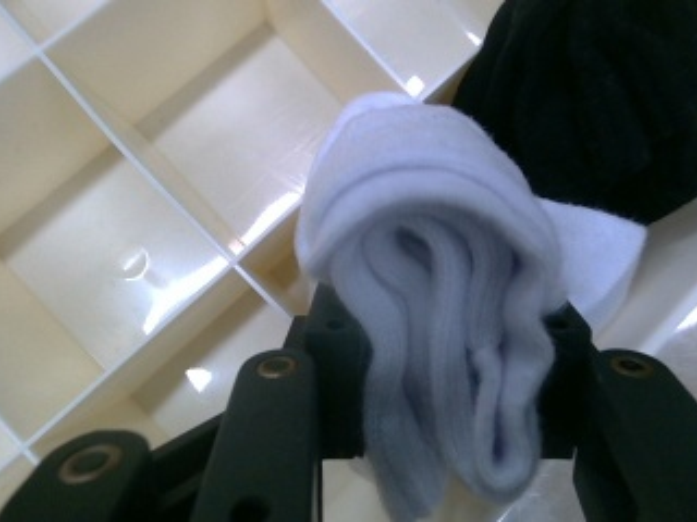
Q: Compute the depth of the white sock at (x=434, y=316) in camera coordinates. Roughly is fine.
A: Roughly 3 in.
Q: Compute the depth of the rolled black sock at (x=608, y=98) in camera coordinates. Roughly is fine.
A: Roughly 4 in.
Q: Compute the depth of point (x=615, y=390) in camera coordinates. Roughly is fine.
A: Roughly 2 in.
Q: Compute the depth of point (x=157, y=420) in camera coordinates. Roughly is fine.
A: Roughly 6 in.
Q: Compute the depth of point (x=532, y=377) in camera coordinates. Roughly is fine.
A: Roughly 3 in.
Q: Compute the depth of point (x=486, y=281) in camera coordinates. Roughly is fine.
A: Roughly 3 in.
